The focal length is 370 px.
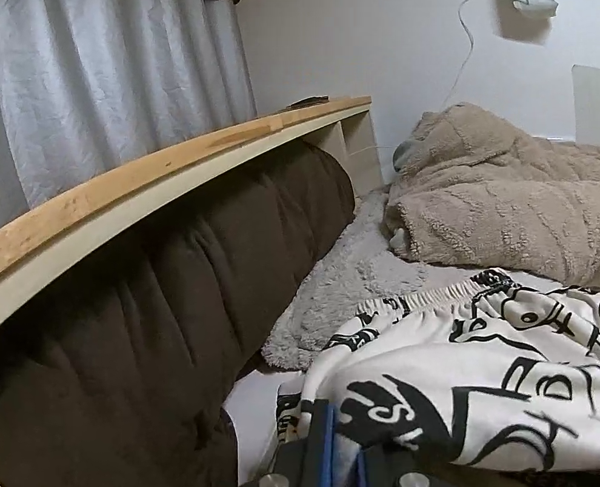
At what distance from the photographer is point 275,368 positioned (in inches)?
17.31

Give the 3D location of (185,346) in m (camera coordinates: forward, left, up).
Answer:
(0.279, 0.094, -0.079)

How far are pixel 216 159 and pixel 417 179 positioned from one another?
451mm

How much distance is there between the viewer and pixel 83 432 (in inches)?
6.90

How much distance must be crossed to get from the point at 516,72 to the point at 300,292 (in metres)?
0.84

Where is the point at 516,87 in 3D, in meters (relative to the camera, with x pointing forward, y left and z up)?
(0.809, -0.553, 0.450)

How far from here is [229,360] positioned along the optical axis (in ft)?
1.09

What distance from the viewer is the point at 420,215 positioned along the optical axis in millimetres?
496

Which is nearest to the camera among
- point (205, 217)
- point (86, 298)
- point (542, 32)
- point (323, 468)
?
point (323, 468)

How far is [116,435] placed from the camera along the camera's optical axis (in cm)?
19.7

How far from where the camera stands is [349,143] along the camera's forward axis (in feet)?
3.24

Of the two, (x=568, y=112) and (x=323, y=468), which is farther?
(x=568, y=112)

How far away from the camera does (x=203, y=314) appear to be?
1.016 ft

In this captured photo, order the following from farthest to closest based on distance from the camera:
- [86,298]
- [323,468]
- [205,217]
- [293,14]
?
[293,14]
[205,217]
[86,298]
[323,468]

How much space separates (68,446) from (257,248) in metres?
0.29

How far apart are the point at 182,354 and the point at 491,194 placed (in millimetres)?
441

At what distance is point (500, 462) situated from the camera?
8.4cm

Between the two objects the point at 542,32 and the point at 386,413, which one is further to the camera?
the point at 542,32

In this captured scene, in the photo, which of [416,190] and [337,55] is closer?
[416,190]

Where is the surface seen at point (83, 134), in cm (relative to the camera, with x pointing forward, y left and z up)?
(50.1, 34.3, 18.7)

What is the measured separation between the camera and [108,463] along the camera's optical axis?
0.18 meters

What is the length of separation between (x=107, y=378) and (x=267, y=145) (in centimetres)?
27.8

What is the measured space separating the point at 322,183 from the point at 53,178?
1.412 feet
